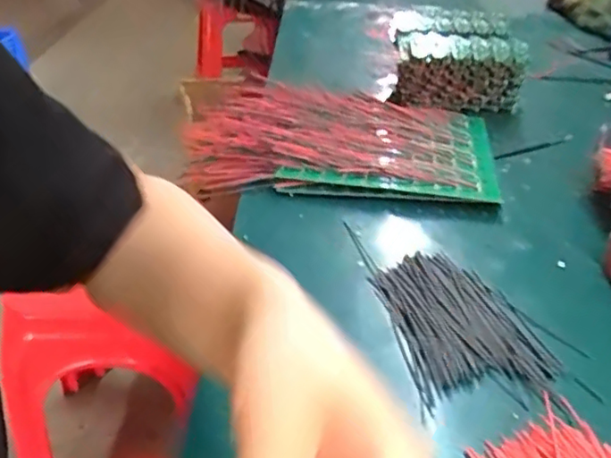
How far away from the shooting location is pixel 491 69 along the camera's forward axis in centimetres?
70.2

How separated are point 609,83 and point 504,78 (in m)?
0.209

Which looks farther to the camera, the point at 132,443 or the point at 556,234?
the point at 132,443

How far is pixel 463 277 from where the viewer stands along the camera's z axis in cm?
47.5

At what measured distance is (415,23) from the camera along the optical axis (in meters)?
0.772

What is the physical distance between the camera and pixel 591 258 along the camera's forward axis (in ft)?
1.645

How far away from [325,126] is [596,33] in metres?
0.577

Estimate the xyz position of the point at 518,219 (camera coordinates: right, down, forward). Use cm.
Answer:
(19.7, -0.9, 56.8)

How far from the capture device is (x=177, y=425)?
1.254 m

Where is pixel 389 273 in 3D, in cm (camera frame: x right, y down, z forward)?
(6.6, 3.4, 48.0)

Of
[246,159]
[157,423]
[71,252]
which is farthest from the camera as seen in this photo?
[157,423]

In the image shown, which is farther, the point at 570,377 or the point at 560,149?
the point at 560,149

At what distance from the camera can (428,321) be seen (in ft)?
1.410

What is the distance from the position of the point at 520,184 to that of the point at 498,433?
31.1 centimetres

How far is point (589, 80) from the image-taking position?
2.788 feet

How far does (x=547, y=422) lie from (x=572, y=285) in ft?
0.511

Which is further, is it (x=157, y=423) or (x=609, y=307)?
(x=157, y=423)

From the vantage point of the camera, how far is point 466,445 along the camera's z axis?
0.352m

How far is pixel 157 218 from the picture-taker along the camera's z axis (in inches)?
13.54

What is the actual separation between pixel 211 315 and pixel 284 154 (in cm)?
33.4

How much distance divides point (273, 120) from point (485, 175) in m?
0.222

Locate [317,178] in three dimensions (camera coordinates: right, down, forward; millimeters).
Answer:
(11, -47, 570)

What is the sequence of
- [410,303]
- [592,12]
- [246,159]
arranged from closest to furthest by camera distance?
[410,303]
[246,159]
[592,12]
